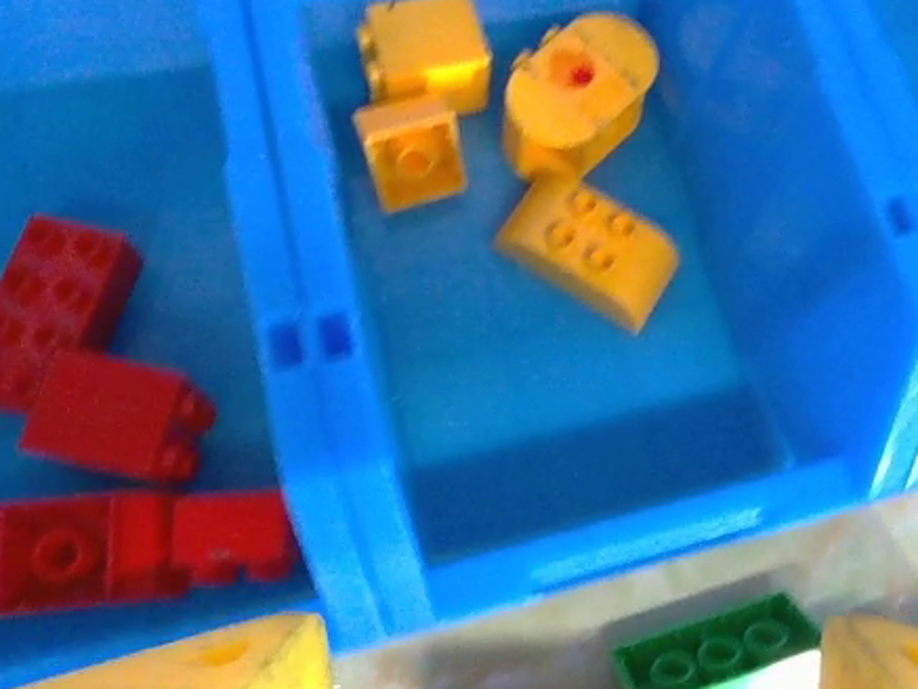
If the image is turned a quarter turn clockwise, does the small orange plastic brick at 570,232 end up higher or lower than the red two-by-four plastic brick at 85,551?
Lower

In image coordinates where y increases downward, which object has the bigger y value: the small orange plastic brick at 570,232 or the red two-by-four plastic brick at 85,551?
The red two-by-four plastic brick

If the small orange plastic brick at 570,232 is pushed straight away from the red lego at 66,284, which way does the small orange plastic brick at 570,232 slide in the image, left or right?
Right

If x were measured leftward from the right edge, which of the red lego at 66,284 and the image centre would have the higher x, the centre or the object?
The object

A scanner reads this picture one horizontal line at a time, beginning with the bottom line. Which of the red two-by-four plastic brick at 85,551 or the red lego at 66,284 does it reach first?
The red two-by-four plastic brick

